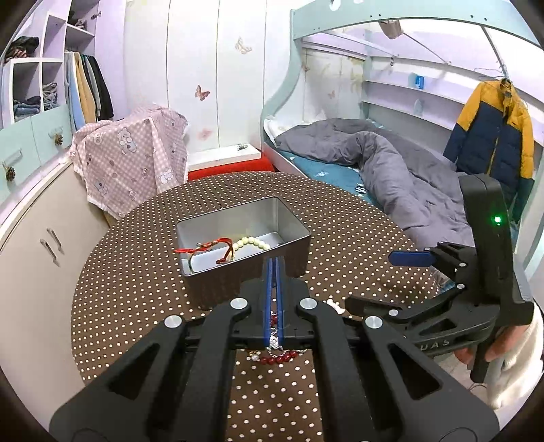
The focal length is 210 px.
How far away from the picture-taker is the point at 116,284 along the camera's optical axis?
0.228 metres

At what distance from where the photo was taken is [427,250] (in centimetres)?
18.7

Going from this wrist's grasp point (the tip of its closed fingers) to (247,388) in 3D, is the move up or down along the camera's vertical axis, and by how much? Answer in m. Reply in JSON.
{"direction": "down", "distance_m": 0.131}

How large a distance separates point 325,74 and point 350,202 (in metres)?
1.796

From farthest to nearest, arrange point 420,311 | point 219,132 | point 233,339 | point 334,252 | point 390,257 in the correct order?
point 219,132 > point 334,252 > point 390,257 > point 420,311 > point 233,339

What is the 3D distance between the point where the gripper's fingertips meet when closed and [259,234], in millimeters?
188

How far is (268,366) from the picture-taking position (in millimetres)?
163

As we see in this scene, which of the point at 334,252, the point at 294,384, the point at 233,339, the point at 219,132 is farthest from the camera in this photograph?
the point at 219,132

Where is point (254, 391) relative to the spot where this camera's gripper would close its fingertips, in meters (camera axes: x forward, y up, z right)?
(0.011, -0.134, -0.017)

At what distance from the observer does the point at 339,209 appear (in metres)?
0.389

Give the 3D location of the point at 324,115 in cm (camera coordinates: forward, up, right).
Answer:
(186.8, 93.3, 50.9)

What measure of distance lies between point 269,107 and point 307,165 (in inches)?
29.52

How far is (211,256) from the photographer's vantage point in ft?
0.938

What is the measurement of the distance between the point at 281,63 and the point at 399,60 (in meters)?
1.134

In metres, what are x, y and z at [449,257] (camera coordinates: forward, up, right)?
(0.150, -0.047, 0.175)

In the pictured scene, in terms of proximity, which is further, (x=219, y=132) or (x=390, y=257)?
(x=219, y=132)

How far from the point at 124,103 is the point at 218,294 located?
63.81 inches

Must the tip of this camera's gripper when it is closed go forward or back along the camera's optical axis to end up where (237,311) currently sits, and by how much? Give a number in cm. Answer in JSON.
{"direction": "back", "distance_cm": 5.8}

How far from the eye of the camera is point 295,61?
1.470 meters

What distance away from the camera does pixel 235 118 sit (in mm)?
1614

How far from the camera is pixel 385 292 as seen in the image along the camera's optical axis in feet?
0.748

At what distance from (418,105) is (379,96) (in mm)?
507

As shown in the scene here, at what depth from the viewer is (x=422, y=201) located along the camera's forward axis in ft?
2.506

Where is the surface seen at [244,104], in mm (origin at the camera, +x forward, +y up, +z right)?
(1570, 876, -234)

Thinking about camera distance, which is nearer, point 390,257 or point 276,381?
point 276,381

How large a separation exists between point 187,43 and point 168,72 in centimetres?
27.7
